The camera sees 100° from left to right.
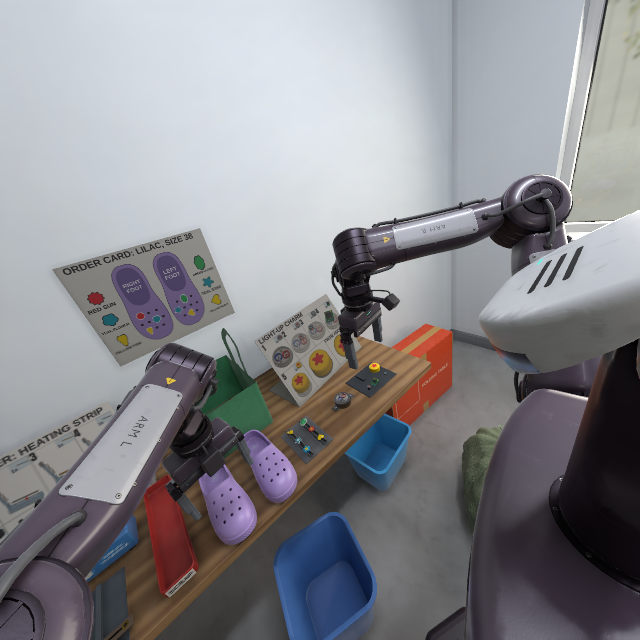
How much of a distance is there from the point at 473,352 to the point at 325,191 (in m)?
1.828

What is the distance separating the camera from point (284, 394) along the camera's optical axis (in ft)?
3.518

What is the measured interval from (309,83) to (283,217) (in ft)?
1.748

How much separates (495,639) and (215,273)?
104.8 centimetres

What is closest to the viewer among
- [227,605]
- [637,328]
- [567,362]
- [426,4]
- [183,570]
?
[637,328]

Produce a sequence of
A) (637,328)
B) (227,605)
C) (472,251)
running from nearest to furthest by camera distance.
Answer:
(637,328), (227,605), (472,251)

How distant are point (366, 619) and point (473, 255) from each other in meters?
2.110

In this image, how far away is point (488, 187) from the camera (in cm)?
172.5

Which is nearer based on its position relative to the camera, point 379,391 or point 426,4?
point 379,391

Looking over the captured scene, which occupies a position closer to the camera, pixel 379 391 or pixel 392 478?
pixel 379 391

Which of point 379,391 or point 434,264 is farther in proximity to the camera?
point 434,264

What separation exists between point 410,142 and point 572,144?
850 mm

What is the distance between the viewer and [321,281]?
1340 millimetres

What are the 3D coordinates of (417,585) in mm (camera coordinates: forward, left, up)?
(1081, -399, -1086)

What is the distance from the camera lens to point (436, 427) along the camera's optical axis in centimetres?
168.8

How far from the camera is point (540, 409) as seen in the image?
0.289m

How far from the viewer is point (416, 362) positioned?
107.0 centimetres

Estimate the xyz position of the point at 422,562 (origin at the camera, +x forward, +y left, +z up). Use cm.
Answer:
(113.9, -44.2, -104.6)

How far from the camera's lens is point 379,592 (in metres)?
1.088

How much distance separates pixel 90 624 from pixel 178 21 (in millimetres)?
1256

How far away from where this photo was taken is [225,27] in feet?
2.794

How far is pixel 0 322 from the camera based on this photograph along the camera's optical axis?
694mm

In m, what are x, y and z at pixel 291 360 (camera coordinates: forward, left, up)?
(1.028, 0.111, -0.158)
